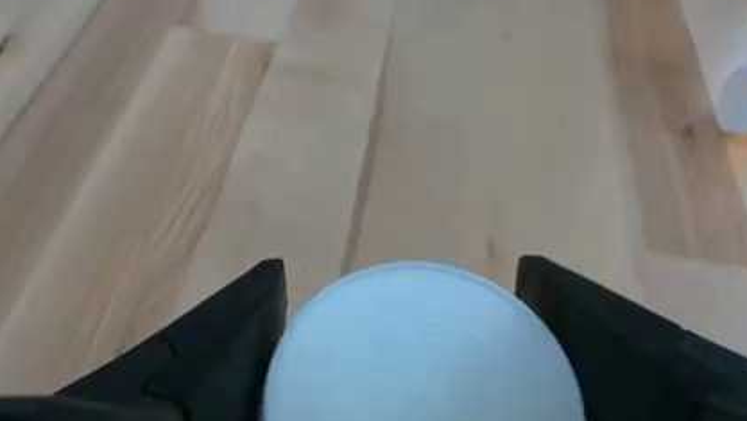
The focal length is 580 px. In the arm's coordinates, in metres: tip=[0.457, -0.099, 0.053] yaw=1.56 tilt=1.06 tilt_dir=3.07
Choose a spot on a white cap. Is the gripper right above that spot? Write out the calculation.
White cap: at (421, 384)
Where the gripper would land: (399, 285)
Error right in the picture ~ 0.000 m
Error up in the picture ~ -0.024 m
Picture right, in the arm's axes = (cos(yaw), sin(yaw)) = (cos(1.56), sin(1.56)) = (0.011, 1.000)
Picture up, in the arm's axes = (-sin(yaw), cos(yaw)) = (-1.000, 0.011)
Move = error right * picture right + error up * picture up = 0.000 * (0.011, 1.000) + (-0.024) * (-1.000, 0.011) = (0.024, 0.000) m
Goal = tip + move = (0.457, -0.099) + (0.024, 0.000) = (0.481, -0.099) m
Length of the move = sqrt(0.024**2 + 0.000**2) = 0.024 m
Lined up (within 0.02 m)? 0.024 >= 0.02, so no
